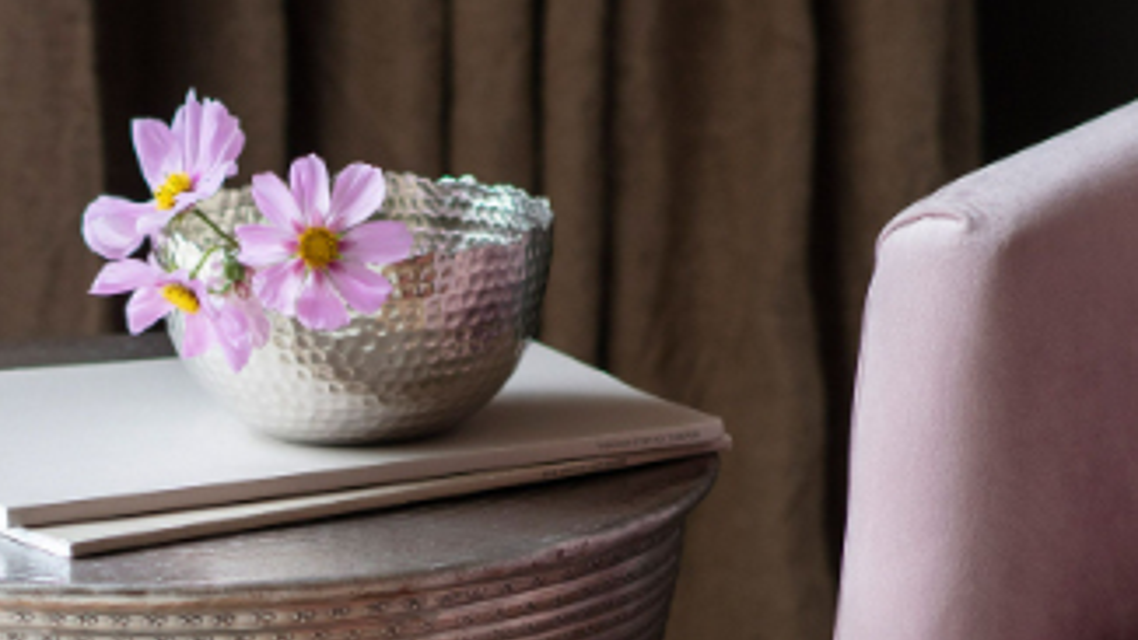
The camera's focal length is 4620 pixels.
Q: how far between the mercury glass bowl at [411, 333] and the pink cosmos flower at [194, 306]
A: 0.07 meters
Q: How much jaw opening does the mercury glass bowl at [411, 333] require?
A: 0.12 meters
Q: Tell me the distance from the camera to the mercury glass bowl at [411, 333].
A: 1.48 meters
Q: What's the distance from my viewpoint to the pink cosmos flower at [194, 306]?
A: 1.47 meters
